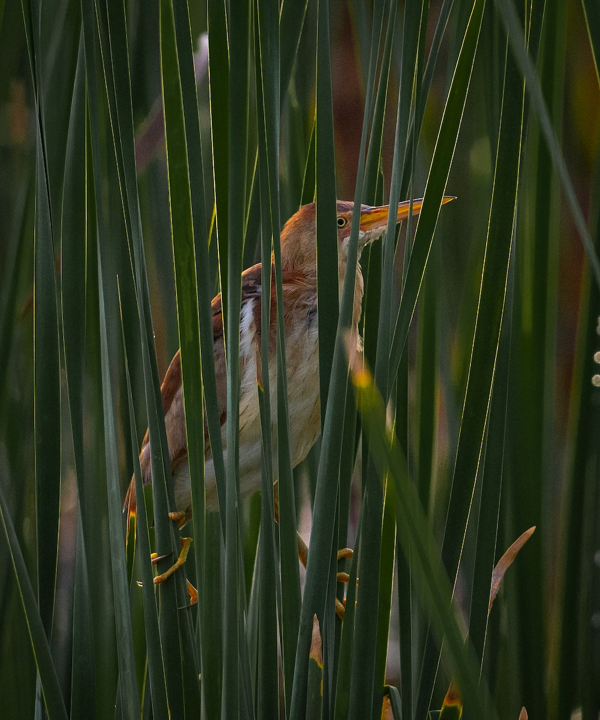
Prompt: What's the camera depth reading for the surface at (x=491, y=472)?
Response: Around 0.392 meters

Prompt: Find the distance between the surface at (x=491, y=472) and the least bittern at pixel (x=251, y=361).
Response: Around 0.183 meters

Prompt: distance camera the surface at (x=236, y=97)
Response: Around 0.363 meters

